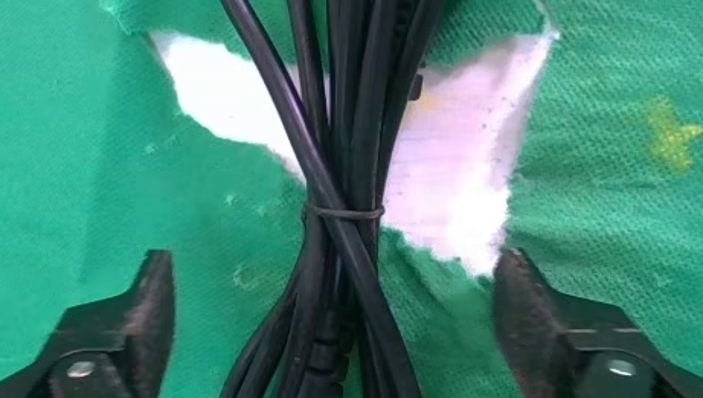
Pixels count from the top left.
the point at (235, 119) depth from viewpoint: 19 cm
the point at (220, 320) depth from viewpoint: 20 cm
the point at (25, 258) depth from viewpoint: 21 cm
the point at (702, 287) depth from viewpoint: 17 cm
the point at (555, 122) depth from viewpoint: 18 cm
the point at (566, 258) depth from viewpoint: 18 cm
